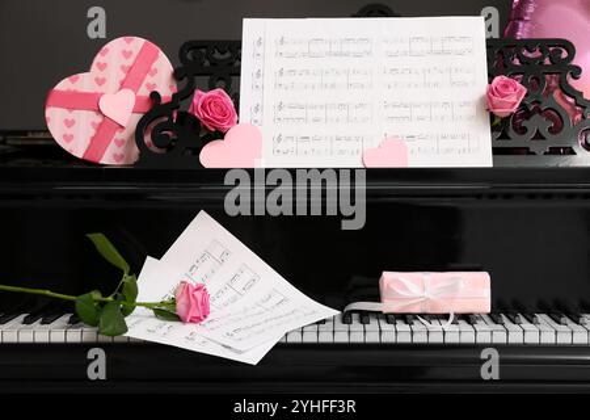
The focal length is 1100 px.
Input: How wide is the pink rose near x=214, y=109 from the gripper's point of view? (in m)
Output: 0.08m.
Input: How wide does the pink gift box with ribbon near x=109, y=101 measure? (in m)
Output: 0.23m.
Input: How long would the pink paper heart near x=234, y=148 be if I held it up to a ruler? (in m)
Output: 0.11m.
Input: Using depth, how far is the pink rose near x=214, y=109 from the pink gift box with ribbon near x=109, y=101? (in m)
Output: 0.20m.
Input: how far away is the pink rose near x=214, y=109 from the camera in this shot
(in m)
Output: 1.80m.
